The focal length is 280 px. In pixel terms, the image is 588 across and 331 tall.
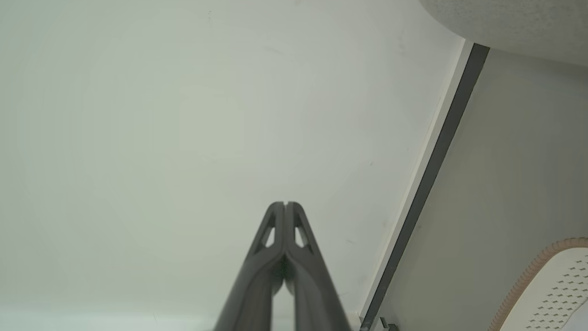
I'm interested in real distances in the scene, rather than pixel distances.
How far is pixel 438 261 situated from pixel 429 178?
0.753 ft

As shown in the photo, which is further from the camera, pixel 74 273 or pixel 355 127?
pixel 74 273

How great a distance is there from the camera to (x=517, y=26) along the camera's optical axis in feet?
0.81

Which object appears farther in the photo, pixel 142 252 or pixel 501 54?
pixel 142 252

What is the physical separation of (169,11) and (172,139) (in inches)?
10.66

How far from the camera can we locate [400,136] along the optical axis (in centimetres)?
73.3

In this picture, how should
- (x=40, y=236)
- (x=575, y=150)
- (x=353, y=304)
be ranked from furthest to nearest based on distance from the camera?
(x=353, y=304), (x=40, y=236), (x=575, y=150)

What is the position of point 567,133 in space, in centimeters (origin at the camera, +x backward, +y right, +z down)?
(-46.0, 45.3, -5.4)

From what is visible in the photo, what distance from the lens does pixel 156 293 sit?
923 millimetres

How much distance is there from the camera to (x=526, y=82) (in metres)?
0.55

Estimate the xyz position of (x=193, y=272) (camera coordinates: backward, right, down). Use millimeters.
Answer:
(-892, -332, 351)

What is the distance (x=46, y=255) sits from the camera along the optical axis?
809mm

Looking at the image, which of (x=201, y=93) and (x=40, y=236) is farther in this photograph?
(x=40, y=236)

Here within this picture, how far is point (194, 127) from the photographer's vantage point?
0.68 m

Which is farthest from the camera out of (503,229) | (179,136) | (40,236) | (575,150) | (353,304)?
(353,304)

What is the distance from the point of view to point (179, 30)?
581 millimetres

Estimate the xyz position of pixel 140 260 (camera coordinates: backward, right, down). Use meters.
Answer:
(-0.849, -0.486, 0.297)

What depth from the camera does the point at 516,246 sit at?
1.730ft

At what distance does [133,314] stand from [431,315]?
1.01m

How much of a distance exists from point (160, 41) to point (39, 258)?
78.1 centimetres

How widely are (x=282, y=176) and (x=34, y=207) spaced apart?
68.9cm

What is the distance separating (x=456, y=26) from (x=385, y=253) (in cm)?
73.4

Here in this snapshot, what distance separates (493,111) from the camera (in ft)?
2.04
